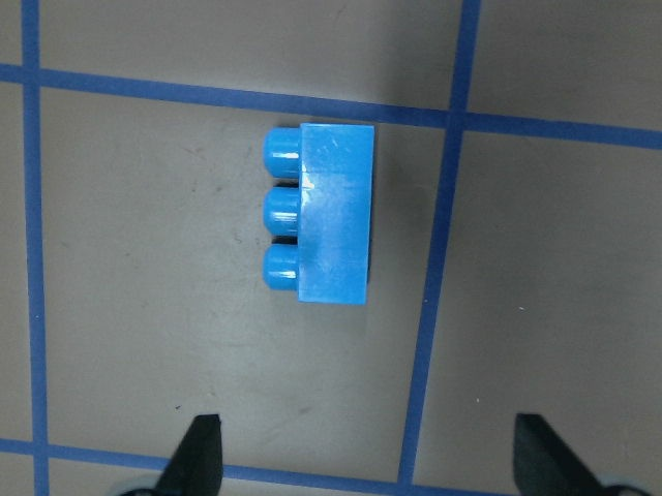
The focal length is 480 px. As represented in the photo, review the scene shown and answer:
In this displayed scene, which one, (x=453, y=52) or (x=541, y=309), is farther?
(x=541, y=309)

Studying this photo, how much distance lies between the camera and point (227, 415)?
1.022 ft

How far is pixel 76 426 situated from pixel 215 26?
0.870ft

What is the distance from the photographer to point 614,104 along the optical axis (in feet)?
0.879

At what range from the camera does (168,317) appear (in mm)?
297

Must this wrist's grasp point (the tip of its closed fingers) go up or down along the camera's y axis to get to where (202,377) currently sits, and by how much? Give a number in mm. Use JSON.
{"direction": "down", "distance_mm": 24}

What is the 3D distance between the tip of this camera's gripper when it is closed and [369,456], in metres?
0.175

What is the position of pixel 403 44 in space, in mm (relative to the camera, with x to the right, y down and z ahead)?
(38, -113, 263)

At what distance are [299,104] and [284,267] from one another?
92 mm

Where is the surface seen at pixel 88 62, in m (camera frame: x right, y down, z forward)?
(-0.136, -0.104, 0.266)

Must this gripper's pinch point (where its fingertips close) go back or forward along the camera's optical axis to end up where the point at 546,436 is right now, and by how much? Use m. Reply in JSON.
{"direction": "back", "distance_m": 0.032}

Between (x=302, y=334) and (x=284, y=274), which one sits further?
(x=302, y=334)

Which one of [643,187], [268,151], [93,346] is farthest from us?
[93,346]

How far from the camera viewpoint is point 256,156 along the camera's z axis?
10.89 inches

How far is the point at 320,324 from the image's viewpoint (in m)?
0.298

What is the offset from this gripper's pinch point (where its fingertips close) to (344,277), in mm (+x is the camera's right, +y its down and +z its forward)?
(-6, -43, 100)

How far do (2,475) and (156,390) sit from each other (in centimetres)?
12.8

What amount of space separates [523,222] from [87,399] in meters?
0.295

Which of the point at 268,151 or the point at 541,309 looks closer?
the point at 268,151

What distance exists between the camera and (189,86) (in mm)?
268

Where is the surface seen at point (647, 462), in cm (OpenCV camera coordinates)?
(20.8, 14.1, 31.6)

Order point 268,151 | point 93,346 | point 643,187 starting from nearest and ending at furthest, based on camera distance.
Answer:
point 268,151 → point 643,187 → point 93,346

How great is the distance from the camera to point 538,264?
0.287 metres

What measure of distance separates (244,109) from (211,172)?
4.1 cm

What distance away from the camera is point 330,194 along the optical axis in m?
0.250

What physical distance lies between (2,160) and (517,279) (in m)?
0.311

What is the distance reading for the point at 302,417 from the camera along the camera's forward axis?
31.1cm
